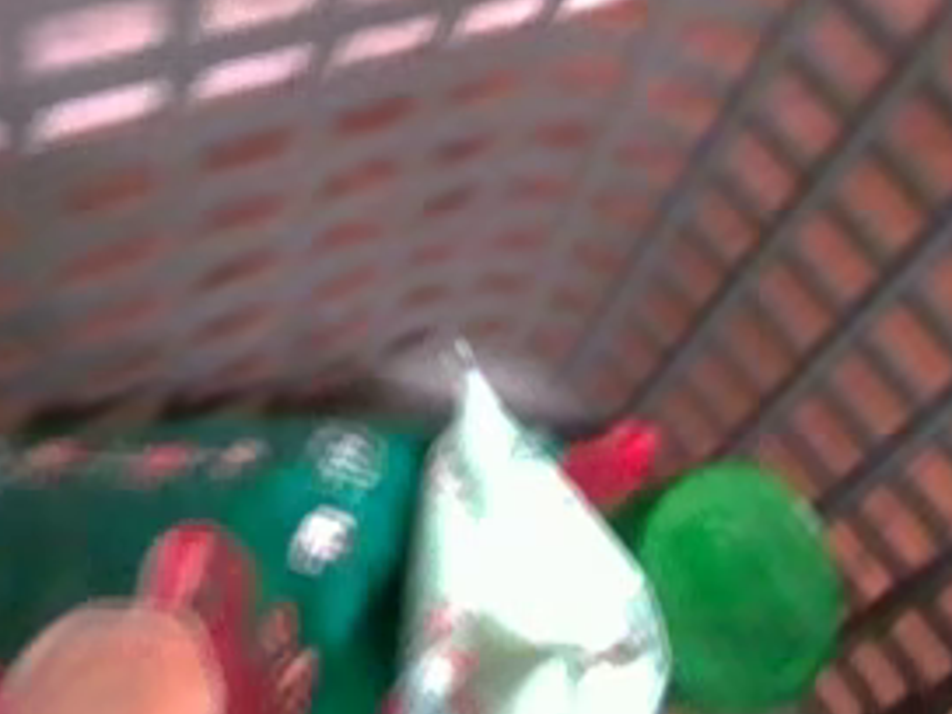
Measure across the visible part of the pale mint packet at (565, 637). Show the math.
Physical span ≈ 6.3 cm
Opposite edges: (402, 613), (665, 652)
Span in the image = √((665 − 402)² + (652 − 613)²) = 266 px
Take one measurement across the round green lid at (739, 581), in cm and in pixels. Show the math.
Physical span ≈ 6.6 cm
Opposite edges: (703, 466), (779, 706)
Span in the image = √((779 − 703)² + (706 − 466)²) = 252 px
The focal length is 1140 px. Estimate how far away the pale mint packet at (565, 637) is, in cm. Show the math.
Distance from the camera = focal length × physical span / span in the image = 1140 × 6.3 / 266 = 27.0 cm
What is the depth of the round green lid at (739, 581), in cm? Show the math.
Distance from the camera = focal length × physical span / span in the image = 1140 × 6.6 / 252 = 29.9 cm
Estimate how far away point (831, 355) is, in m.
0.332
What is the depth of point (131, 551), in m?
0.253
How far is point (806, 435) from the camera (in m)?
0.347
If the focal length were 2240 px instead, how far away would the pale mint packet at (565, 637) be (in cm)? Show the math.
Distance from the camera = focal length × physical span / span in the image = 2240 × 6.3 / 266 = 53.1 cm
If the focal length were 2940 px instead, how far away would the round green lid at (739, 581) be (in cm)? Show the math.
Distance from the camera = focal length × physical span / span in the image = 2940 × 6.6 / 252 = 77.0 cm
